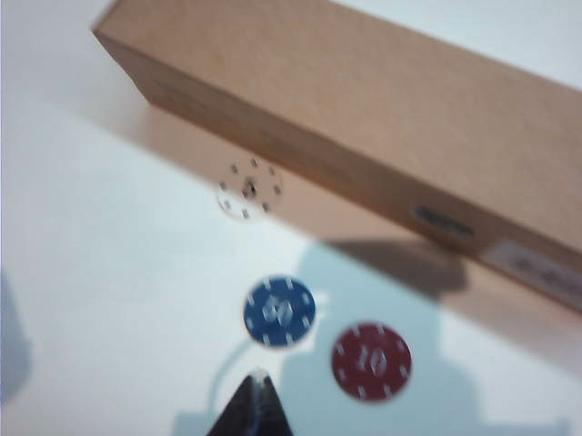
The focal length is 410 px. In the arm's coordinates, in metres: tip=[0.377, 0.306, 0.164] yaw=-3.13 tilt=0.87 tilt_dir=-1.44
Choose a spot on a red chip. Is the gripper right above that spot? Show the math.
Red chip: pixel (370, 356)
Spot straight below the gripper: (314, 363)
Error right in the image ≈ 0.029 m
Error up in the image ≈ 0.005 m
Image right, in the arm's axes = (cos(yaw), sin(yaw)) = (cos(-3.13), sin(-3.13)) = (-1.000, -0.012)
Image up, in the arm's axes = (-sin(yaw), cos(yaw)) = (0.012, -1.000)
Move = error right · image right + error up · image up = 0.029 · (-1.000, -0.012) + 0.005 · (0.012, -1.000) = (-0.029, -0.005) m
New position = tip + move = (0.377, 0.306) + (-0.029, -0.005) = (0.348, 0.301) m
Length of the move = √((-0.029)² + (-0.005)²) = 0.029 m
Lined up (within 0.02 m)? 0.029 ≥ 0.02, so no
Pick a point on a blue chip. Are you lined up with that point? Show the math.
Blue chip: pixel (279, 308)
Spot straight below the gripper: (314, 363)
Error right in the image ≈ -0.019 m
Error up in the image ≈ 0.027 m
Image right, in the arm's axes = (cos(yaw), sin(yaw)) = (cos(-3.13), sin(-3.13)) = (-1.000, -0.012)
Image up, in the arm's axes = (-sin(yaw), cos(yaw)) = (0.012, -1.000)
Move = error right · image right + error up · image up = -0.019 · (-1.000, -0.012) + 0.027 · (0.012, -1.000) = (0.019, -0.027) m
New position = tip + move = (0.377, 0.306) + (0.019, -0.027) = (0.396, 0.279) m
Length of the move = √(0.019² + (-0.027)²) = 0.033 m
Lined up (within 0.02 m)? 0.033 ≥ 0.02, so no
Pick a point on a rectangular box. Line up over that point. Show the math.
Rectangular box: pixel (451, 141)
Spot straight below the gripper: (314, 363)
Error right in the image ≈ 0.061 m
Error up in the image ≈ 0.087 m
Image right, in the arm's axes = (cos(yaw), sin(yaw)) = (cos(-3.13), sin(-3.13)) = (-1.000, -0.012)
Image up, in the arm's axes = (-sin(yaw), cos(yaw)) = (0.012, -1.000)
Move = error right · image right + error up · image up = 0.061 · (-1.000, -0.012) + 0.087 · (0.012, -1.000) = (-0.060, -0.088) m
New position = tip + move = (0.377, 0.306) + (-0.060, -0.088) = (0.317, 0.218) m
Length of the move = √((-0.060)² + (-0.088)²) = 0.107 m
Lined up before moving (within 0.02 m)? 0.107 ≥ 0.02, so no
